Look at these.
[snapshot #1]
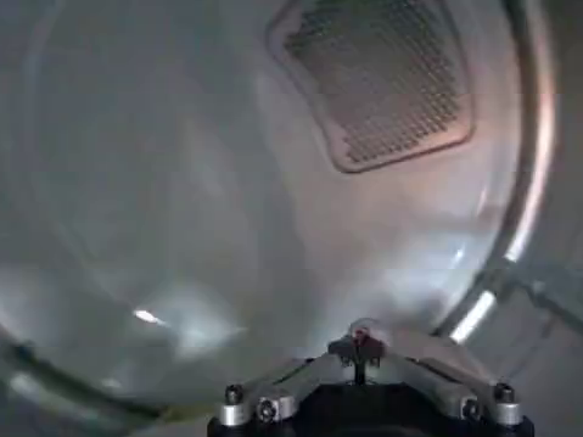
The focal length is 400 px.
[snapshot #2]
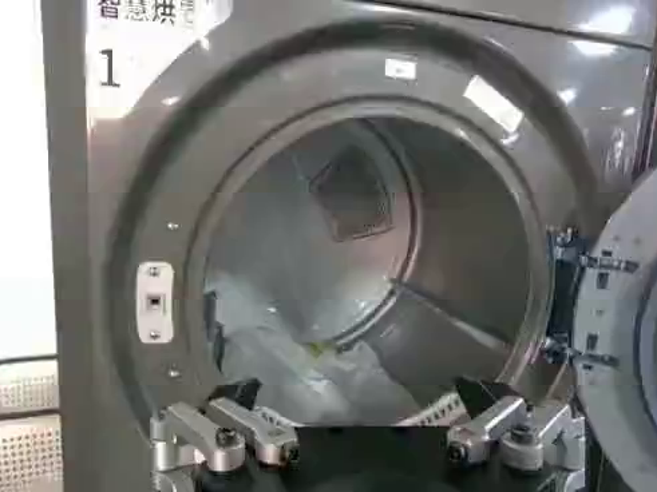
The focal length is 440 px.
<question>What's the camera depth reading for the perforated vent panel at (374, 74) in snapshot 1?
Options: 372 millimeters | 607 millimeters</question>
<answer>372 millimeters</answer>
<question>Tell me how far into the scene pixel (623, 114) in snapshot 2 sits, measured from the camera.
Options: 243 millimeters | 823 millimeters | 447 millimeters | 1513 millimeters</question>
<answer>243 millimeters</answer>
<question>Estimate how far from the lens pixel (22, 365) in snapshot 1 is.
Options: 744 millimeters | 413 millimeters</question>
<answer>413 millimeters</answer>
